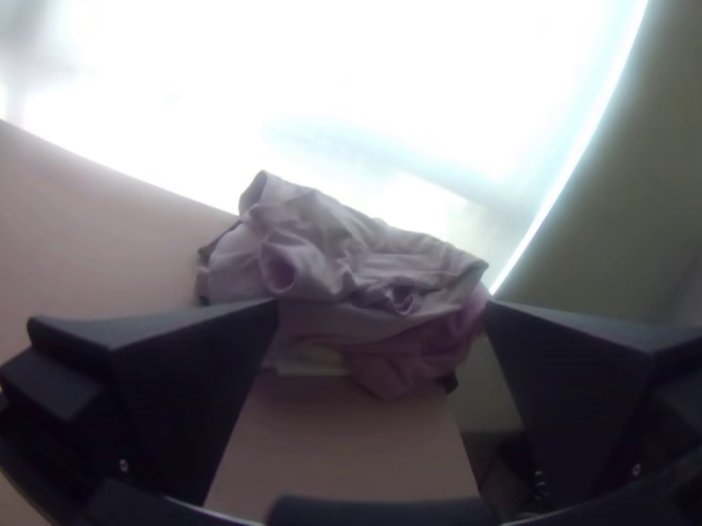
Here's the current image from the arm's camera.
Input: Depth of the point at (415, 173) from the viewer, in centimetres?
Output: The point at (415, 173) is at a depth of 63.3 centimetres.
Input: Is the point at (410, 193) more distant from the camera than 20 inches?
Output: Yep
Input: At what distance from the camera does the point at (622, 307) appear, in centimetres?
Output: The estimated depth of the point at (622, 307) from the camera is 88.4 centimetres.
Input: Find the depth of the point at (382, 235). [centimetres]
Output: The depth of the point at (382, 235) is 42.9 centimetres.
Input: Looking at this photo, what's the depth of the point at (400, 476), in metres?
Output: From the lens, the point at (400, 476) is about 0.264 metres away.
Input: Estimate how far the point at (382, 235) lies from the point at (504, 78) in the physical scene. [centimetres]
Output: The real-world distance between the point at (504, 78) and the point at (382, 235) is approximately 41.8 centimetres.
